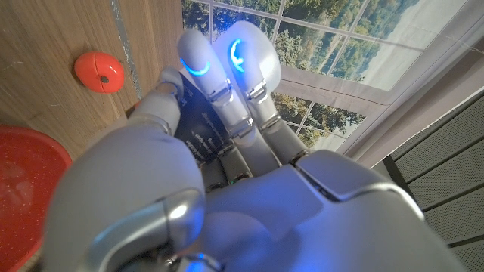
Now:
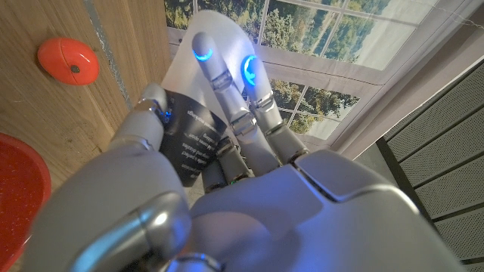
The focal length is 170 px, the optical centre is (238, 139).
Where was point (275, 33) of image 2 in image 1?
[284, 51]
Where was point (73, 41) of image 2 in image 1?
[105, 55]
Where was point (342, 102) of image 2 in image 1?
[348, 119]
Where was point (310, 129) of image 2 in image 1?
[315, 144]
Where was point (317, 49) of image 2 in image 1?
[324, 68]
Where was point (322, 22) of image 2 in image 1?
[330, 43]
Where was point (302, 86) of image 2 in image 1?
[309, 102]
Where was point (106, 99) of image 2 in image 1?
[125, 105]
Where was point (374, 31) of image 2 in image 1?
[380, 54]
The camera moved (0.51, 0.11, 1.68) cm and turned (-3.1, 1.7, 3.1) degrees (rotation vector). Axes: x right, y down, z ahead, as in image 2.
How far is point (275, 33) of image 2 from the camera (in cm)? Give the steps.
Match in image 1: (284, 51)
Lens distortion: small, but non-square pixels can throw off triangulation
Depth by eye ≈ 50.1 cm
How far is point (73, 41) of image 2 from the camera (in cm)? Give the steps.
Match in image 1: (105, 55)
Lens distortion: small, but non-square pixels can throw off triangulation
Depth by eye ≈ 21.9 cm
